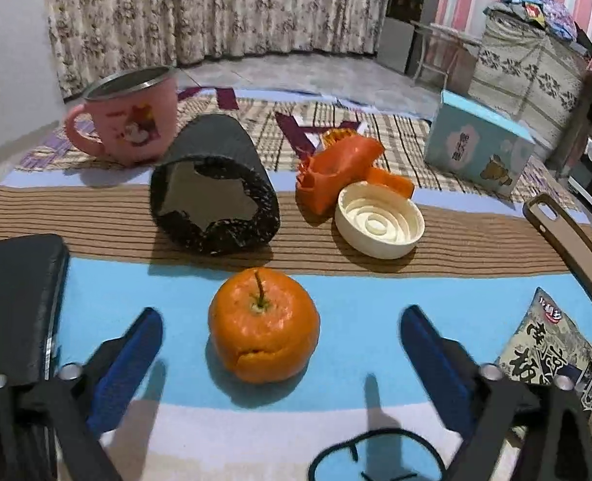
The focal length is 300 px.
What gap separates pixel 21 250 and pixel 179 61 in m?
2.238

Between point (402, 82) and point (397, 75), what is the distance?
0.182 meters

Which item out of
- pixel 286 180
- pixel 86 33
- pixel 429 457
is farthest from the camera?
pixel 86 33

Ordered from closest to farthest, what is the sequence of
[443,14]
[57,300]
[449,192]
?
[57,300] < [449,192] < [443,14]

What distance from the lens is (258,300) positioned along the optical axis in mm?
114

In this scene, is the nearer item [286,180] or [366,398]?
[366,398]

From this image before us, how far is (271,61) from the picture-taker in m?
2.066

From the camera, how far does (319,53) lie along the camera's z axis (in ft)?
8.002

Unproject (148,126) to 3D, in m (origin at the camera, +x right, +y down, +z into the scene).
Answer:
(-0.113, -0.087, 0.200)

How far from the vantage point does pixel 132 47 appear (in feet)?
4.939

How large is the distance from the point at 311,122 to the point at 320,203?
0.148 meters

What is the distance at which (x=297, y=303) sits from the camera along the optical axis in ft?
0.386

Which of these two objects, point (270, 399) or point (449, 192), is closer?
point (270, 399)

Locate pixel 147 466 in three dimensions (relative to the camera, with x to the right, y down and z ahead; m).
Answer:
(-0.061, 0.098, 0.089)

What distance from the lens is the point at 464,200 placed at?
0.245 meters

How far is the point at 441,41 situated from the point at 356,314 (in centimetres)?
280.1

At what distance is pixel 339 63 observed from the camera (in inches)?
88.73

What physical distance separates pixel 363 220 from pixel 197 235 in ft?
0.353

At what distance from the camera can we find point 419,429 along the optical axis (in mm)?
115

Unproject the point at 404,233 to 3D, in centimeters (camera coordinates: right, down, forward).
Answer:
(7.3, -0.4, 19.4)

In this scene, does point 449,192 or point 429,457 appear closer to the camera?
point 429,457

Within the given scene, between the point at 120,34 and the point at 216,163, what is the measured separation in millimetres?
2134

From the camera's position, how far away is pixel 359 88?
1.824 meters
